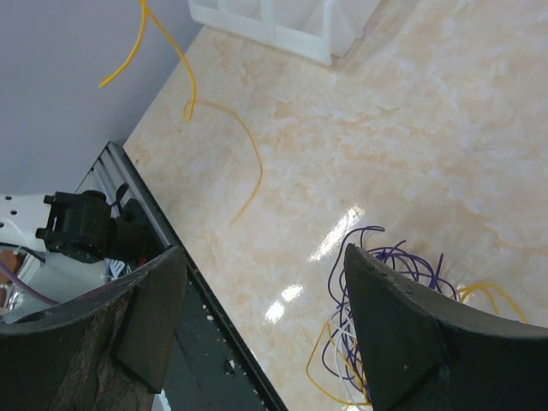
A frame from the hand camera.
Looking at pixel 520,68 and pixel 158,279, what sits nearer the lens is pixel 158,279.
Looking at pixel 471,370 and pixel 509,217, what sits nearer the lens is pixel 471,370.
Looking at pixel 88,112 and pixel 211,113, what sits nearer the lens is pixel 211,113.
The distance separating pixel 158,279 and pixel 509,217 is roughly 28.8cm.
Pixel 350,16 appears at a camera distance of 39.2cm.
